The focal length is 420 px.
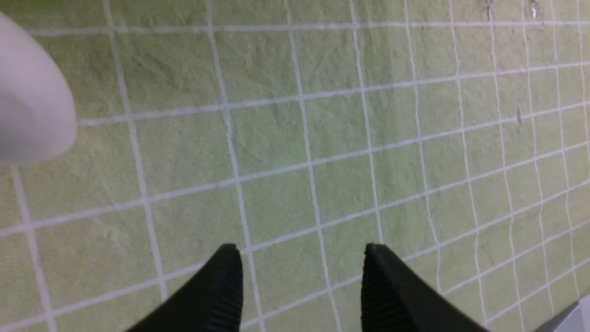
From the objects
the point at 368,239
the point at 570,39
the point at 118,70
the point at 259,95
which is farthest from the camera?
the point at 570,39

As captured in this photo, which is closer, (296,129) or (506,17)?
(296,129)

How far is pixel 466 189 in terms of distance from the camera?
326 mm

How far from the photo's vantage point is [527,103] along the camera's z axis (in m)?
0.37

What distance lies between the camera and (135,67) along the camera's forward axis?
0.20 meters

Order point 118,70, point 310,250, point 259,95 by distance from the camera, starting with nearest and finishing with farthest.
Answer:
1. point 118,70
2. point 259,95
3. point 310,250

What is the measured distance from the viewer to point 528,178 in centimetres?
37.0

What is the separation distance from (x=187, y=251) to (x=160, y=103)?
75mm

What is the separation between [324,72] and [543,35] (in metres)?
0.25

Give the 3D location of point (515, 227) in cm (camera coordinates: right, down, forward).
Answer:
(18.9, 4.8, 36.1)

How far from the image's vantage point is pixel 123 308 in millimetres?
196

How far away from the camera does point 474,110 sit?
328 mm

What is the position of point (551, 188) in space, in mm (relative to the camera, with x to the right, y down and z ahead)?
(239, 16, 391)

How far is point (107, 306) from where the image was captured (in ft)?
0.63

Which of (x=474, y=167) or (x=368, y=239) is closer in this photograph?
(x=368, y=239)

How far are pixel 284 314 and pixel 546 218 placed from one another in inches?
11.12

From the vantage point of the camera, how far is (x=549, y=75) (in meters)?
0.39

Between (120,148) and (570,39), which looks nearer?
(120,148)

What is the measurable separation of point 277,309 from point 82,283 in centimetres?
10.4

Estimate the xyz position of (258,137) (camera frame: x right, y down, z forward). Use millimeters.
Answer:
(-21, -19, 231)

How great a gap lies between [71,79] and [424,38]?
0.23 metres

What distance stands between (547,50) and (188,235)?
1.186 feet

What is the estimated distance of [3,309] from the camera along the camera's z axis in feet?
0.56
